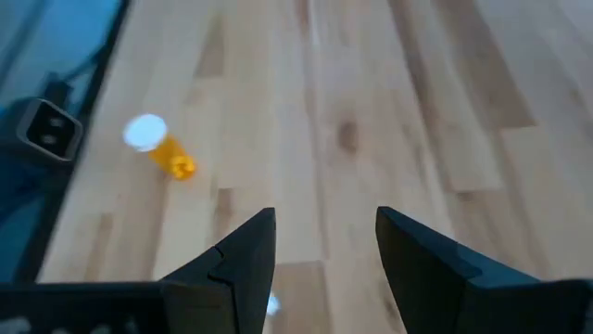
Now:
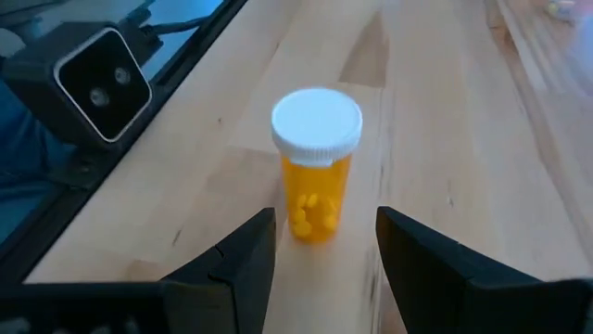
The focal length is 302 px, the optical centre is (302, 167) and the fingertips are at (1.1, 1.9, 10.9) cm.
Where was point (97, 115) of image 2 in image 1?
[53, 148]
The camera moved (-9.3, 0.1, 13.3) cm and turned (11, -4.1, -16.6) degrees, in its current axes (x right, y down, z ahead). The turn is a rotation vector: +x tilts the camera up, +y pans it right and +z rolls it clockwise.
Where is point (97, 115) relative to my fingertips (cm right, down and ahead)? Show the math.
Same point in image 1: (53, 148)
Lens distortion: small
Corrected for the turn = (53, 148) rotated by (-11, 4.1, 16.6) degrees = (97, 142)
Disparity in y = 142 - 115 = 27 px
Pixels from centre = 142 - 167 = -25 px
Depth = (focal length * move down - pixels from centre * move ahead) / disparity = (302 * 0.1 - (-25) * 13.3) / 27 = (30.2 - (-332.5)) / 27 = 362.7 / 27 = 13.4 cm
Right of the camera = (x - centre x) * depth / focal length = (97 - 302) * 13.4 / 302 = -9.1 cm
Down from the camera = (y - centre y) * depth / focal length = (115 - 167) * 13.4 / 302 = -2.3 cm
Offset = (right, down, depth) - fingertips = (-9.1, -2.3, 13.4) - (1.1, 1.9, 10.9) = (-10.2, -4.2, 2.5) cm
Would closing now pinch that exact spot? no
